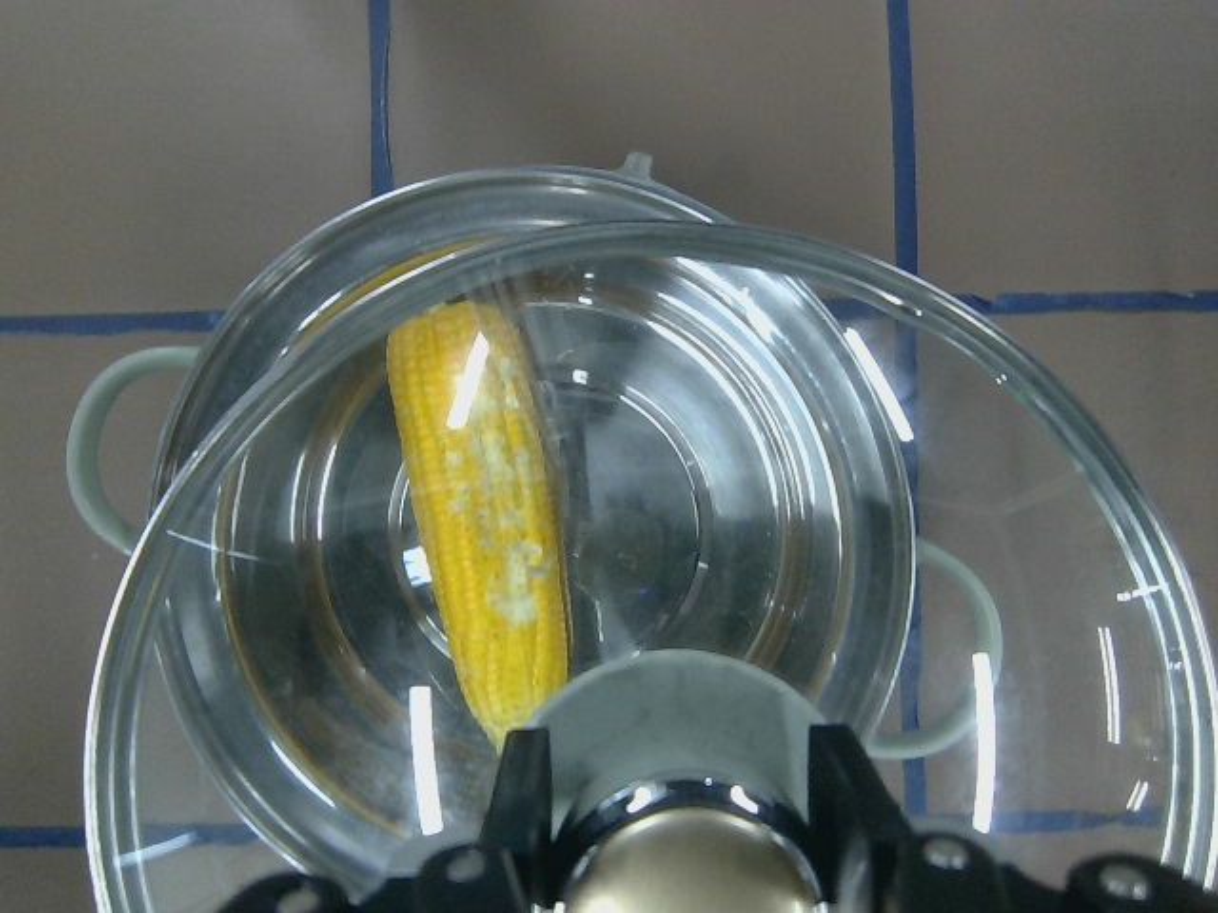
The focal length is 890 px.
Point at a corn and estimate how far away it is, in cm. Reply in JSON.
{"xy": [484, 503], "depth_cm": 31.4}
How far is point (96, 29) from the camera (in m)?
0.410
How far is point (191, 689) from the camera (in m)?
0.245
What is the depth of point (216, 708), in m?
0.249
